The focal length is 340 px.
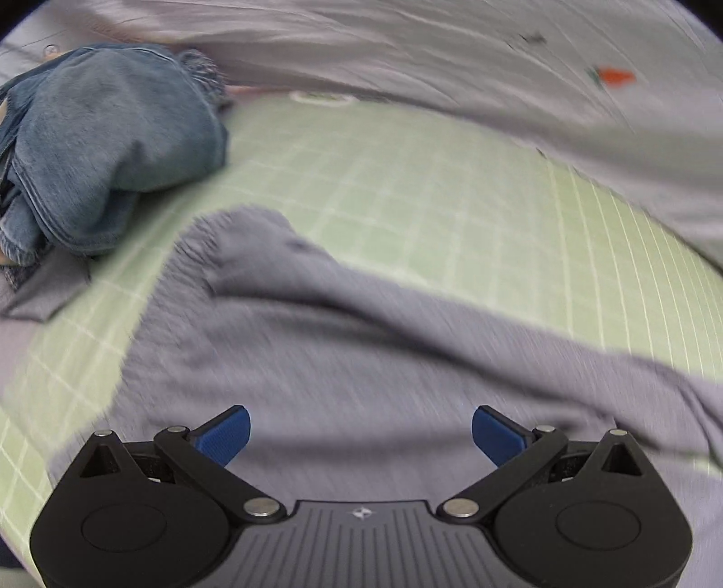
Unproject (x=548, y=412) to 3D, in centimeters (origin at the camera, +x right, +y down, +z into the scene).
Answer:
(11.2, 5.1, 17.3)

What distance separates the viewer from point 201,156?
27.8 centimetres

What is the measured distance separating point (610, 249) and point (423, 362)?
0.30 meters

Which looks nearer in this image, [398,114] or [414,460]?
[414,460]

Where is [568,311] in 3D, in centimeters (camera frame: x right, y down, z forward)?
(17.6, -1.2, 24.6)

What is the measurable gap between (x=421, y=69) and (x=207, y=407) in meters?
0.48

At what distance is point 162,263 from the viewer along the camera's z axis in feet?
0.78

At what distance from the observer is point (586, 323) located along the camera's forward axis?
0.24 meters

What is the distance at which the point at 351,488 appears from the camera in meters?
0.16

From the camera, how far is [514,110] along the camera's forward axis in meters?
0.36

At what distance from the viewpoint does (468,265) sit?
10.20 inches

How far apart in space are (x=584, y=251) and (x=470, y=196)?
0.449 ft

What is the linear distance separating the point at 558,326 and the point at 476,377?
0.12 m

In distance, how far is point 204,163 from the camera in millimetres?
288

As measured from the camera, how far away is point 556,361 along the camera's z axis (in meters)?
0.18

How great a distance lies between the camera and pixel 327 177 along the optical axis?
303 millimetres

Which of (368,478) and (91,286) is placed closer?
(368,478)

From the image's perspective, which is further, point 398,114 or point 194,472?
point 398,114

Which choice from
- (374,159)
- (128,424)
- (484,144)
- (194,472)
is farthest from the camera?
(484,144)

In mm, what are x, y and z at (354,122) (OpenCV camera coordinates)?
(-8, -258, 371)

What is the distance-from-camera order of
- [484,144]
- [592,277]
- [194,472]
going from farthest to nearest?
[484,144]
[592,277]
[194,472]

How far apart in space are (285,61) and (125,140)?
307 mm

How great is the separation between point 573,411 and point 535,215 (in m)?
0.22
